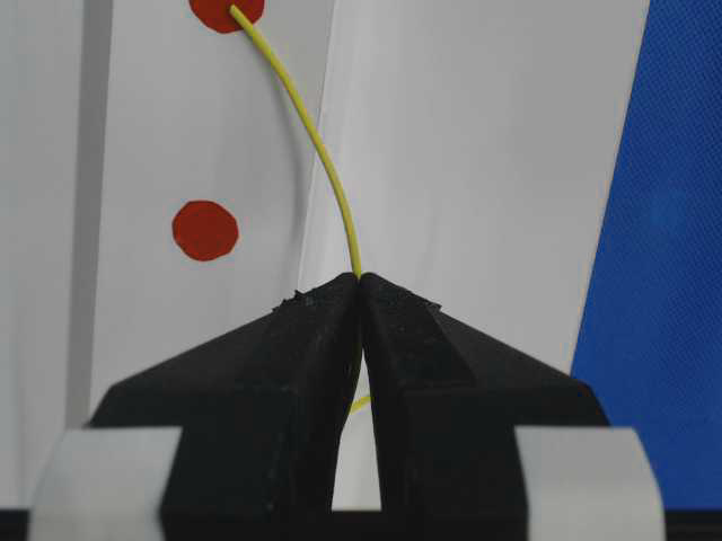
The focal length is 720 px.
The camera sees the spot at pixel column 141, row 500 at a depth of 6.2 cm.
Of the spot at pixel column 377, row 294 and the spot at pixel column 89, row 398, the lower depth value goes to the spot at pixel column 377, row 294.
Between the spot at pixel column 234, row 481 and the spot at pixel column 486, row 20, the object deeper in the scene is the spot at pixel column 486, row 20.
From the look of it, the spot at pixel column 221, row 219 is 18.6 cm from the camera.
In camera coordinates, the spot at pixel column 179, row 275 has a depth of 19.0 cm.
A straight line from the spot at pixel column 377, row 294 to the spot at pixel column 141, row 500 would be 8.2 cm long.
As the crow flies, the spot at pixel column 221, row 219 to the spot at pixel column 179, row 275 is 1.9 cm.
